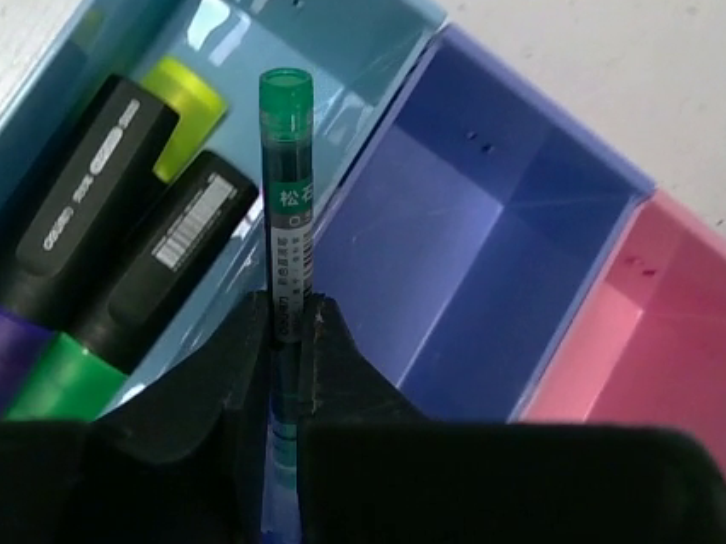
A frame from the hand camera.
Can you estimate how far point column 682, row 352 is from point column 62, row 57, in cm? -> Best guess: 22.5 cm.
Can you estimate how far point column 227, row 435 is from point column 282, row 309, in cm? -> Best guess: 5.4 cm.
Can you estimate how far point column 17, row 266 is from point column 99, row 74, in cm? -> Best guess: 6.0 cm.
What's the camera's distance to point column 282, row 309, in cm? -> Approximately 13.9 cm.
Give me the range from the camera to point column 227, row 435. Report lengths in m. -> About 0.087 m from the camera.
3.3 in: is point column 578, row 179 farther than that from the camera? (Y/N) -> Y
